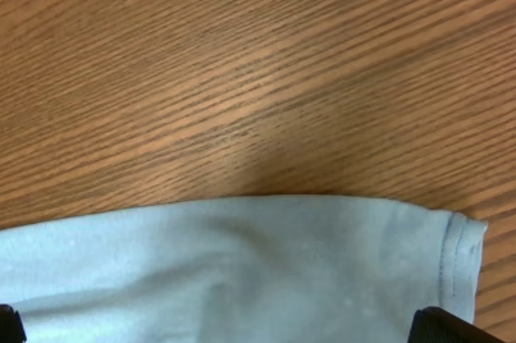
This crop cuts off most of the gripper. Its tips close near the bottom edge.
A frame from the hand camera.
Input: If the gripper moves 18cm in the direction it points, is it still short of the fabric at (x=237, y=301), or not? True or false?
Output: False.
